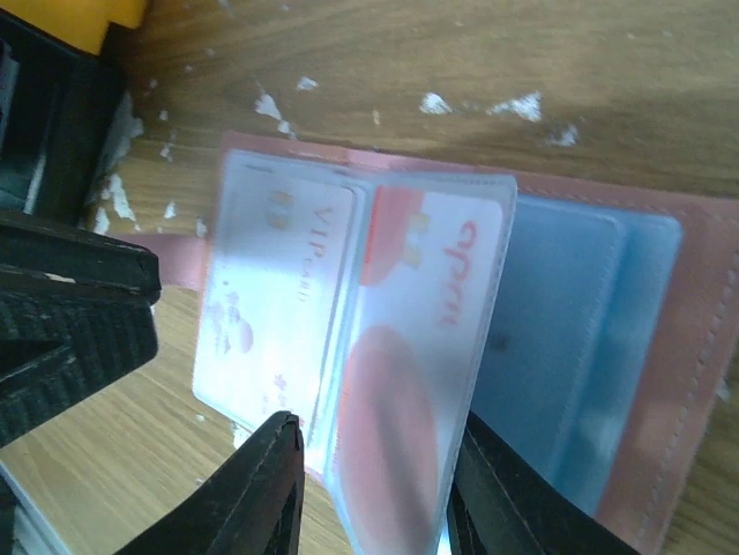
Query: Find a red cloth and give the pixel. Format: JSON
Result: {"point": null}
